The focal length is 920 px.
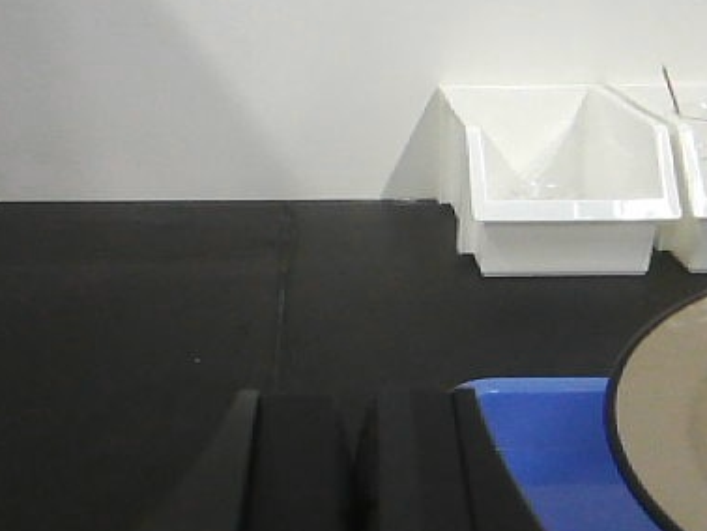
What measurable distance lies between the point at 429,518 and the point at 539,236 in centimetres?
61.8

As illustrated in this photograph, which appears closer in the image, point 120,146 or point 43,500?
point 43,500

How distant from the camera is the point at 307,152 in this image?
86.7 cm

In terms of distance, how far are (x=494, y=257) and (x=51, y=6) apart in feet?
1.450

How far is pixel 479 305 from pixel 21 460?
32.0 centimetres

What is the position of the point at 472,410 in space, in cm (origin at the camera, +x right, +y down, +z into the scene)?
(1.4, 1.7, 10.7)

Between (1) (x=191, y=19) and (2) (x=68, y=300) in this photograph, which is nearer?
(2) (x=68, y=300)

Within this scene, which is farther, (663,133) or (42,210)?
(42,210)

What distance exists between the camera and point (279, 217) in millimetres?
829

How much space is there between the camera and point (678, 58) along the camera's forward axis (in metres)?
0.867

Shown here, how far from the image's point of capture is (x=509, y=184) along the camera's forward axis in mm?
869

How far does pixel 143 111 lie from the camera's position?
0.838 meters

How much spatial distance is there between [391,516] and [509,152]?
81.4cm

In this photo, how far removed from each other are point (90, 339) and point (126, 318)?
0.112 feet

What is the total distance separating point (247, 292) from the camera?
2.207ft

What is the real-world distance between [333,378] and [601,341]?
0.590 ft

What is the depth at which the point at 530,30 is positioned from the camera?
84.3 cm

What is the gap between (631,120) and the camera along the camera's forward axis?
0.738 m

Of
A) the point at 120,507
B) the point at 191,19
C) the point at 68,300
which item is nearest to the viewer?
the point at 120,507

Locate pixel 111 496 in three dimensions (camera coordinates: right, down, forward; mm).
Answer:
(-115, 110, 449)

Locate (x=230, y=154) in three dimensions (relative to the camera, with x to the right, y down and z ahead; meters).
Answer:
(-0.115, -0.104, 0.860)

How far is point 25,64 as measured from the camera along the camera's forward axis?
815mm

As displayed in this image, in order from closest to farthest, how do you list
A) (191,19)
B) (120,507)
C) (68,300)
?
(120,507) → (68,300) → (191,19)
